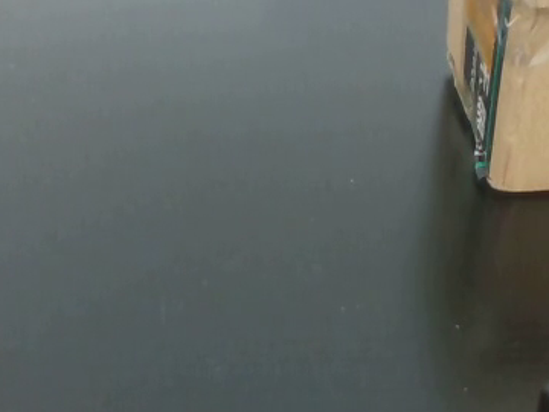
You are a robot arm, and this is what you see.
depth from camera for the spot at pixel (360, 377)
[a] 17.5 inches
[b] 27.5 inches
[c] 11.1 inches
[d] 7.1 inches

[c]

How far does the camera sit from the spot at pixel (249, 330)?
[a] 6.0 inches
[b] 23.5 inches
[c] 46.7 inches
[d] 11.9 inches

[d]

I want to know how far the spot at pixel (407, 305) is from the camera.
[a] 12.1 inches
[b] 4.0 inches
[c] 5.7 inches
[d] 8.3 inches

[a]

